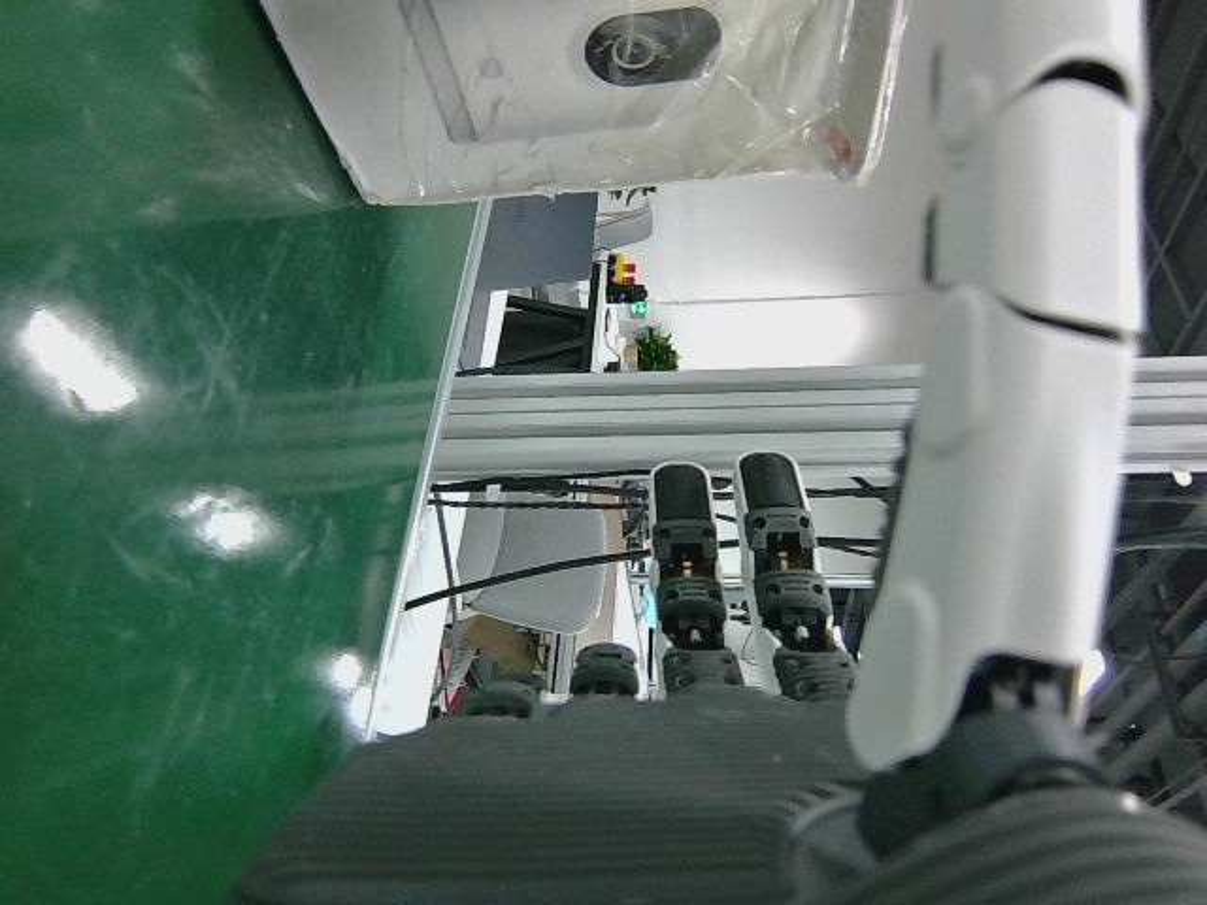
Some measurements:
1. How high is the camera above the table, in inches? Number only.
4.0
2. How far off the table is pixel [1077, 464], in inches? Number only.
5.2
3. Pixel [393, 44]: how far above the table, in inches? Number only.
1.1
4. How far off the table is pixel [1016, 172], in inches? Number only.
5.1
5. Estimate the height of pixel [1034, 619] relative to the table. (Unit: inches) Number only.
5.0
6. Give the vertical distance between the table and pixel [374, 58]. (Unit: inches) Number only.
0.9
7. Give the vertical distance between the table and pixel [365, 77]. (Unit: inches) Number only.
0.8
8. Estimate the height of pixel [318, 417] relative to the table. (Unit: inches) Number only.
0.0
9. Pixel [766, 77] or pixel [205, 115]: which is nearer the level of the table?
pixel [205, 115]
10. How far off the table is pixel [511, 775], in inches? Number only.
3.3
